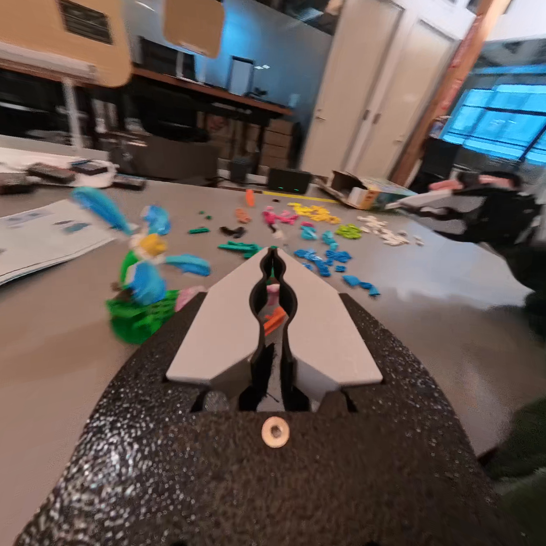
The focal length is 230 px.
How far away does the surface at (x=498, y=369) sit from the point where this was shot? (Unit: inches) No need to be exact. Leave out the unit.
11
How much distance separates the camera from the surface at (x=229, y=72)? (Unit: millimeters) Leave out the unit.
2115
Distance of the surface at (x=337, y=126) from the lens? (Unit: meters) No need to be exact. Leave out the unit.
4.01
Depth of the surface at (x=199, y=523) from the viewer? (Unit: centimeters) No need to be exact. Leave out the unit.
4
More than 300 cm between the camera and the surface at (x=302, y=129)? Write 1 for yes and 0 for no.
1
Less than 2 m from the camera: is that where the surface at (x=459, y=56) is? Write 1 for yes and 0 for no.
0
